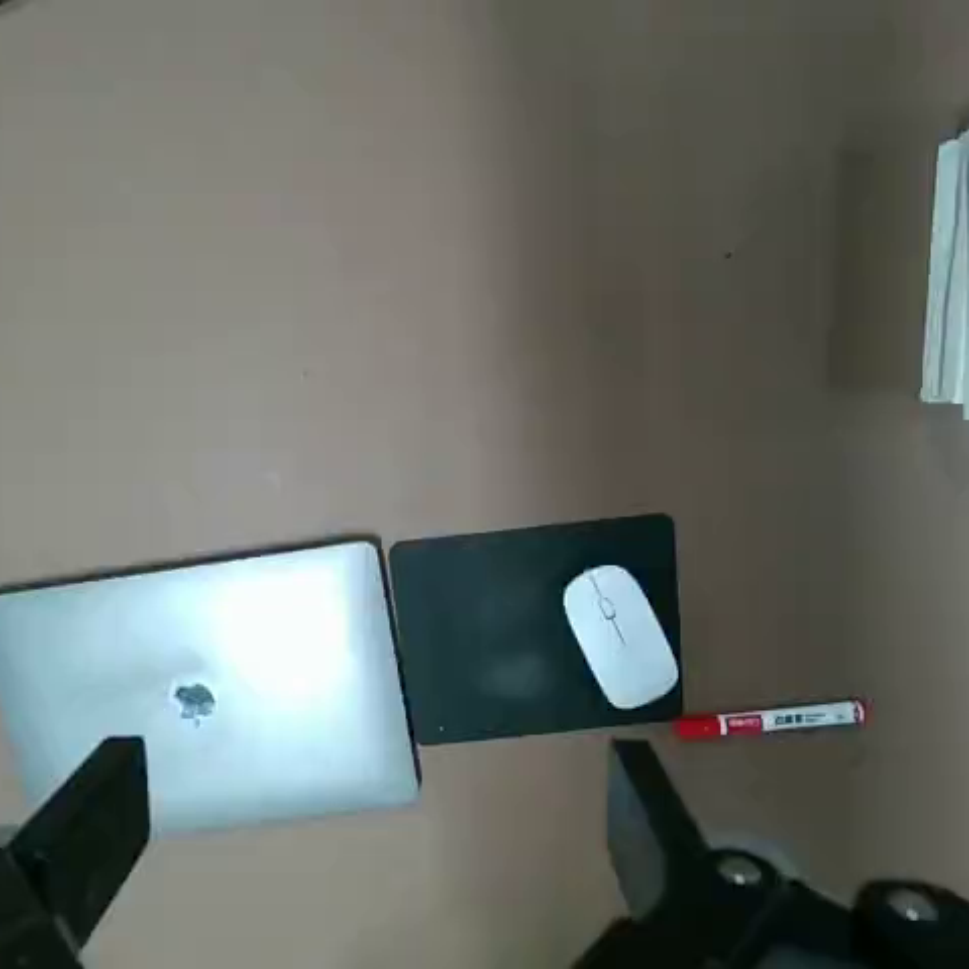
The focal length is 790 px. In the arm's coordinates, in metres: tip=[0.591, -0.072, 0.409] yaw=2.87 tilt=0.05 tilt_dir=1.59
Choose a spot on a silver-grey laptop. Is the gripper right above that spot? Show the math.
Silver-grey laptop: at (253, 675)
Going straight down, the gripper lands at: (415, 466)
Error right in the picture ≈ -0.122 m
Error up in the picture ≈ -0.153 m
Picture right, in the arm's axes = (cos(yaw), sin(yaw)) = (cos(2.87), sin(2.87)) = (-0.963, 0.268)
Picture up, in the arm's axes = (-sin(yaw), cos(yaw)) = (-0.268, -0.963)
Move = error right × picture right + error up × picture up = -0.122 × (-0.963, 0.268) + (-0.153) × (-0.268, -0.963) = (0.158, 0.115) m
New position = tip + move = (0.591, -0.072) + (0.158, 0.115) = (0.749, 0.043) m
Length of the move = √(0.158² + 0.115²) = 0.195 m
Lined up (within 0.02 m)? 0.195 ≥ 0.02, so no
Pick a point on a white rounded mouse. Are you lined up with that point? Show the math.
White rounded mouse: at (626, 647)
Going straight down, the gripper lands at: (415, 466)
Error right in the picture ≈ 0.150 m
Error up in the picture ≈ -0.128 m
Picture right, in the arm's axes = (cos(yaw), sin(yaw)) = (cos(2.87), sin(2.87)) = (-0.963, 0.268)
Picture up, in the arm's axes = (-sin(yaw), cos(yaw)) = (-0.268, -0.963)
Move = error right × picture right + error up × picture up = 0.150 × (-0.963, 0.268) + (-0.128) × (-0.268, -0.963) = (-0.110, 0.163) m
New position = tip + move = (0.591, -0.072) + (-0.110, 0.163) = (0.481, 0.091) m
Length of the move = √((-0.110)² + 0.163²) = 0.197 m
Lined up (within 0.02 m)? 0.197 ≥ 0.02, so no
